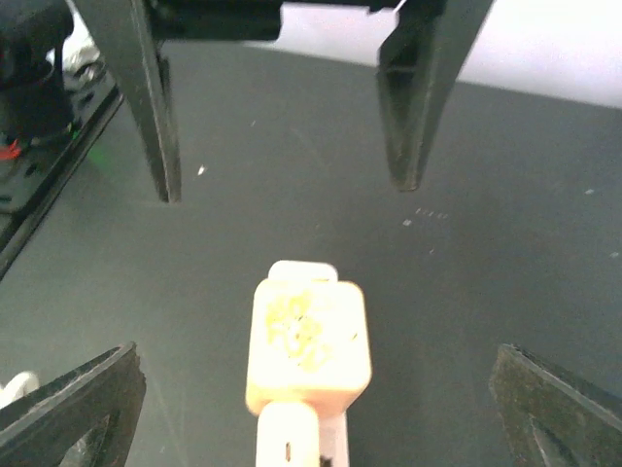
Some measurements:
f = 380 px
Prompt: From the camera, how far is the spot at pixel (82, 396)?
Response: Close to 7.4 cm.

Prompt: Farther one, the spot at pixel (338, 338) or the spot at pixel (60, 213)?
Response: Probably the spot at pixel (60, 213).

Prompt: closer to camera: the spot at pixel (568, 360) or the spot at pixel (554, 407)?
Response: The spot at pixel (554, 407) is in front.

Prompt: How much distance separates the camera from the spot at pixel (557, 407)?
Response: The spot at pixel (557, 407) sits about 7.6 cm away.

Prompt: Along the viewing direction, how far away is the spot at pixel (35, 94)?
Response: 31.7 cm or so.

Prompt: From the spot at pixel (568, 360), how far is the spot at pixel (60, 213)?
Response: It's about 42.7 cm.

Prompt: Work out how far the spot at pixel (554, 407) is from the spot at pixel (557, 407).
Response: approx 0.1 cm

